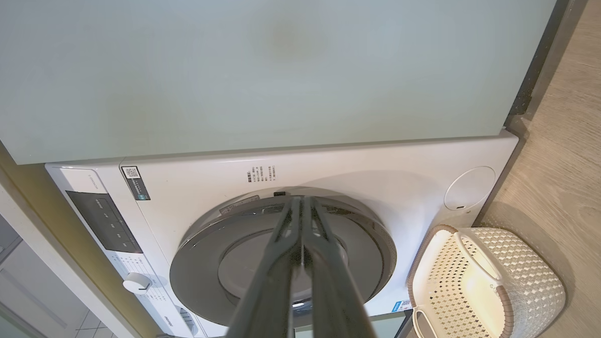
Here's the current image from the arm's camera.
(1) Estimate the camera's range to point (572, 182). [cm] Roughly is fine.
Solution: about 37 cm
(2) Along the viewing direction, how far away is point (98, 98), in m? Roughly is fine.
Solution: about 0.31 m
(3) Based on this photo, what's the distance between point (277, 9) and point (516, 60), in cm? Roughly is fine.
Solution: about 36 cm
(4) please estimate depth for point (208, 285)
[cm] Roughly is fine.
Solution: about 50 cm
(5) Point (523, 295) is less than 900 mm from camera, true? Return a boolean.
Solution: true
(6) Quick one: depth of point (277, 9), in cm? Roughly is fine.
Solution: about 29 cm
